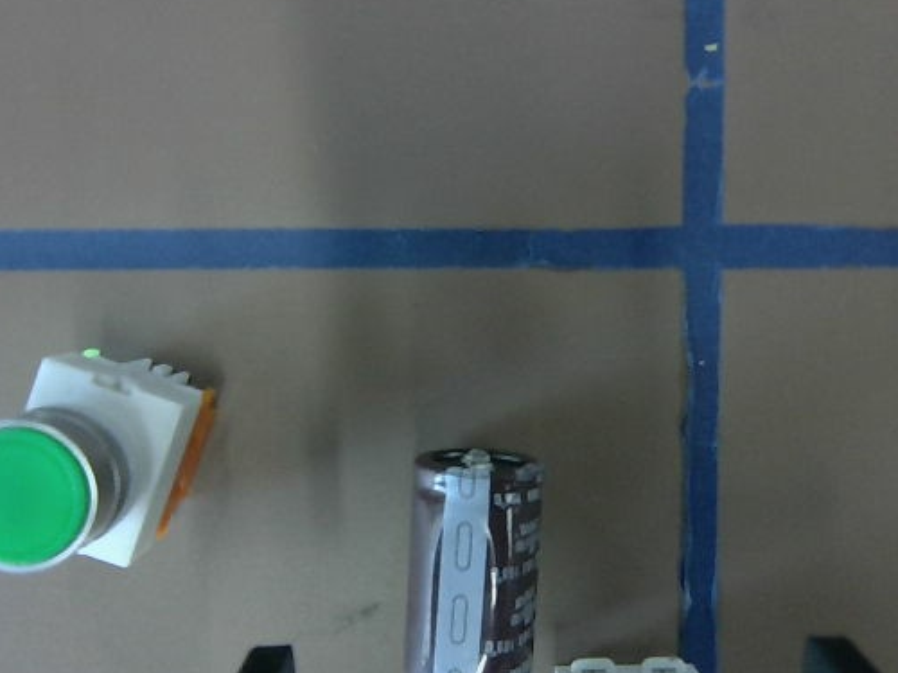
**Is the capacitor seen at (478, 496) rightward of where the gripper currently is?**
No

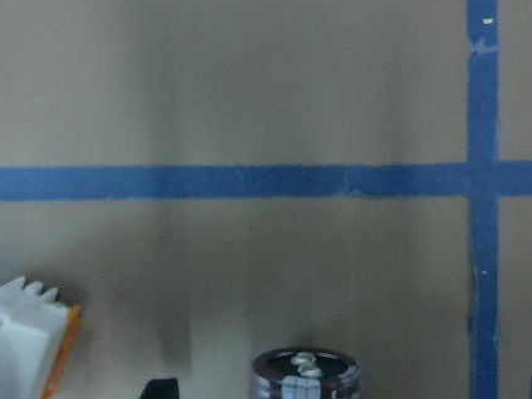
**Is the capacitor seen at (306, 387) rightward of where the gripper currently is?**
No

